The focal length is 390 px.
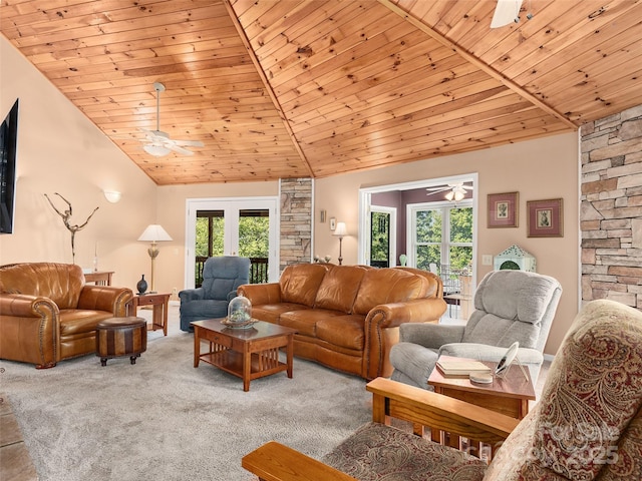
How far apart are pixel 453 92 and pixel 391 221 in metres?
4.44

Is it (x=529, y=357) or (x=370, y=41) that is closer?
(x=529, y=357)

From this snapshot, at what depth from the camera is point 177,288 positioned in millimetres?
7359

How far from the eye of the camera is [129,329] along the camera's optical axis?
3719 mm

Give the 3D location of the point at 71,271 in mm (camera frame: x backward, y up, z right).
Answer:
(-4441, -348, -2838)

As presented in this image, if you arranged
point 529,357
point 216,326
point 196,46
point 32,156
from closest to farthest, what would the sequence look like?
point 529,357 → point 216,326 → point 196,46 → point 32,156

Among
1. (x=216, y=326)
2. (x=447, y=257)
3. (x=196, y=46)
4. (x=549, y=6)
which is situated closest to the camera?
(x=549, y=6)

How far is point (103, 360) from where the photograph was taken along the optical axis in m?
3.66

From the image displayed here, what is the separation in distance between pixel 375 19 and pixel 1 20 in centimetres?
454

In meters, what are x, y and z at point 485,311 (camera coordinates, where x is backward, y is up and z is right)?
(-2.88, -0.52, 1.21)

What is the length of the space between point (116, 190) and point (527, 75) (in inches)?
244

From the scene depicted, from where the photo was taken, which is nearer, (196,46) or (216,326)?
(216,326)

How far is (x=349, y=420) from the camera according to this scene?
8.52ft

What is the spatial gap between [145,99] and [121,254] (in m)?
2.80

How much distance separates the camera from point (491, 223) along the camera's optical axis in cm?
452

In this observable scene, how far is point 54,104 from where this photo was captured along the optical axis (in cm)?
557

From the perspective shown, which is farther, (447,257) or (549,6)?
(447,257)

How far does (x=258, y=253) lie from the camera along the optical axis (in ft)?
23.1

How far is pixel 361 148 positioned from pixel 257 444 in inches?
160

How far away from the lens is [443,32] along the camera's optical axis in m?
3.17

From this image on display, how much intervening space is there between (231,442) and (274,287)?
105 inches

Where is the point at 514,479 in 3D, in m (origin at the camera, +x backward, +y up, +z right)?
(-0.85, -0.52, 0.42)

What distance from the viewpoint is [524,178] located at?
14.0 feet
